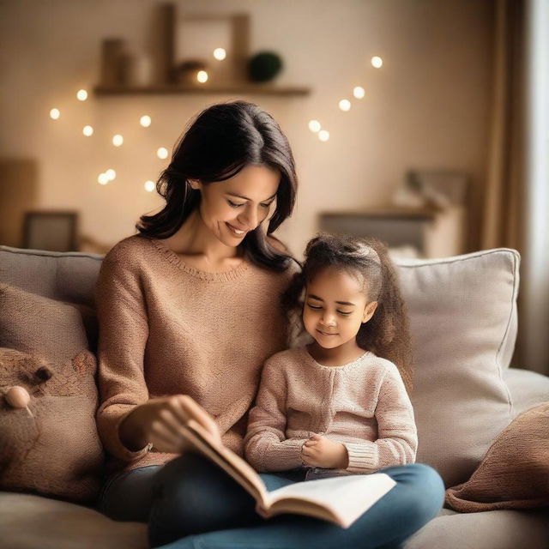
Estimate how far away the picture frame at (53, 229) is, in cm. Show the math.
Endpoints: (22, 231), (78, 231)
Physical size: about 30.6 cm
Size in pixels = 78 - 22 = 56 px
Focal length: about 770 px
Depth = focal length * physical size / size in pixels = 770 * 30.6 / 56 = 420.8 cm
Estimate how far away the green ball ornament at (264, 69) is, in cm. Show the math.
Endpoints: (246, 66), (283, 66)
Physical size: about 19.5 cm
Size in pixels = 283 - 246 = 37 px
Depth = focal length * physical size / size in pixels = 770 * 19.5 / 37 = 405.8 cm
